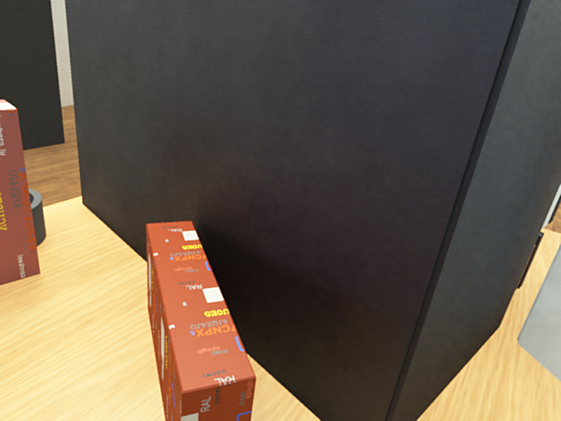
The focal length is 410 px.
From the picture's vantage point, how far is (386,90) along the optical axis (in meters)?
0.215

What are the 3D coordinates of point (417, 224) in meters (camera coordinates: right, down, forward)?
(0.072, 0.008, 0.219)

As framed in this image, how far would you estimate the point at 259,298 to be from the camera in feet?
1.094

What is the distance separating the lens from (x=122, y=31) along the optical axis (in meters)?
0.399

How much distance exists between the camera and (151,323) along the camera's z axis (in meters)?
0.369

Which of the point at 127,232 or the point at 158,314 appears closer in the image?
the point at 158,314

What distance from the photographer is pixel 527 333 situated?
410mm

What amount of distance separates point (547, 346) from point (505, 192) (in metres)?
0.229

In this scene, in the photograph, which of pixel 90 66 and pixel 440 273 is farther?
pixel 90 66

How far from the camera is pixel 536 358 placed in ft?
1.318

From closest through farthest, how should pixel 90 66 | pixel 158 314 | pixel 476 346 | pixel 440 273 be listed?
1. pixel 440 273
2. pixel 158 314
3. pixel 476 346
4. pixel 90 66

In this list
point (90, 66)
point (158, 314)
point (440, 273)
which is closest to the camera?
point (440, 273)

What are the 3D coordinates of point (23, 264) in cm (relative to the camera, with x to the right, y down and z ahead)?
(-25.7, 5.4, 41.4)

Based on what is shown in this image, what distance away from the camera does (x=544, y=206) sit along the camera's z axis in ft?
1.180

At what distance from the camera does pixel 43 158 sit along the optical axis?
7.933 ft

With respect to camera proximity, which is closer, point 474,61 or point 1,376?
point 474,61

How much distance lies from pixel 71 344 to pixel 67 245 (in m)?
0.170

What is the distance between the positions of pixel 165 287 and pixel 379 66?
19.4 centimetres

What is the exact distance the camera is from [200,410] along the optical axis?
218mm

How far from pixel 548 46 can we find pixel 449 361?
23.0 centimetres

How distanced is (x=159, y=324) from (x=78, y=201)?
1.218 feet

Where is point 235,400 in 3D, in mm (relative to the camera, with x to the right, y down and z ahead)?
(-24, 103, 224)

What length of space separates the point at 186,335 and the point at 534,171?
25.2 centimetres
